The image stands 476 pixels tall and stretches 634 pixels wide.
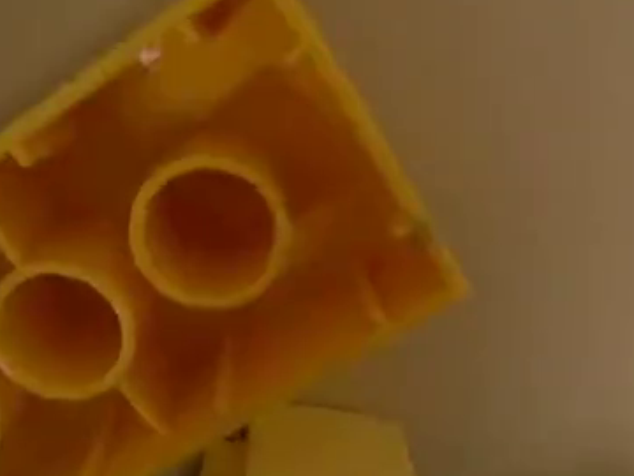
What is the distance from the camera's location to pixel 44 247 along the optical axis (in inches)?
2.35

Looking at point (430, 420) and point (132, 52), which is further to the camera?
point (430, 420)

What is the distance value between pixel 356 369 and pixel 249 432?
0.052 ft

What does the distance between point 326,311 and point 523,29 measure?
37mm

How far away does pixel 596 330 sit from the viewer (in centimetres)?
8.4

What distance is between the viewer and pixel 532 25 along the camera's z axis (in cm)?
7.5

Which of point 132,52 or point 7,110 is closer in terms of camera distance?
point 132,52

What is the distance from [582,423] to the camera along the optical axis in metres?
0.09

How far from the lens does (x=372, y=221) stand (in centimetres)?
6.4

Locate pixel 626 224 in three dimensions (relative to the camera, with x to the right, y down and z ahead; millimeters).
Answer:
(35, -1, 81)

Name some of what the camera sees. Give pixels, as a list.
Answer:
- upturned brick [81,281]

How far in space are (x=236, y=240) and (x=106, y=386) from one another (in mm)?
18

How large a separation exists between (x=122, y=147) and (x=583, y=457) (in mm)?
69

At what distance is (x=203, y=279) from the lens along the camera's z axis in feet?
0.20

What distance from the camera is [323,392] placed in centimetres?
8.5

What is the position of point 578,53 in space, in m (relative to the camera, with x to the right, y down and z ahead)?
(0.027, -0.019, 0.076)

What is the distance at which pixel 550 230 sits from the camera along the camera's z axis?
0.08 m

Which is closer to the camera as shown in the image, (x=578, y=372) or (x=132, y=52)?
(x=132, y=52)
